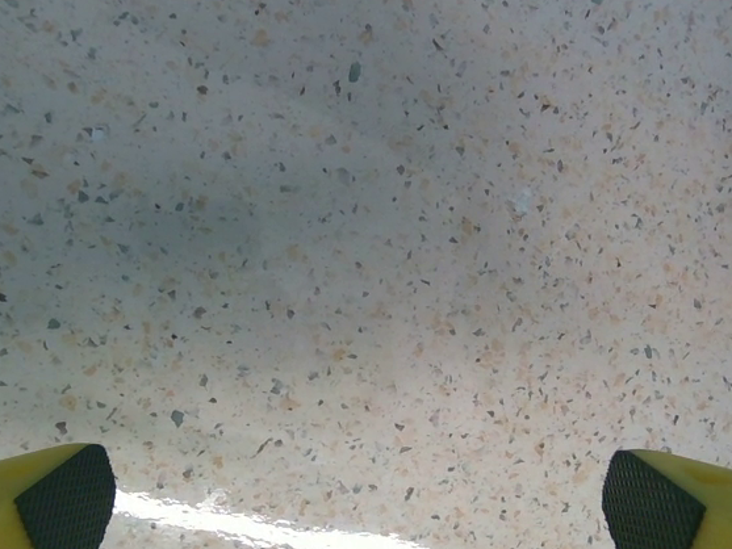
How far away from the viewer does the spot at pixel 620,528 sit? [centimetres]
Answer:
~8.9 centimetres
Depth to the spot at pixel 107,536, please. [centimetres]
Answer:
~13.0 centimetres
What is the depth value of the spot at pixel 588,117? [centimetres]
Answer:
~16.6 centimetres
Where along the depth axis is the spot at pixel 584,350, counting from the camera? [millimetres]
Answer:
~171 millimetres
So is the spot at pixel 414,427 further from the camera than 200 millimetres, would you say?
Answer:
No
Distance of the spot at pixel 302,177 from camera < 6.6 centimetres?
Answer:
No
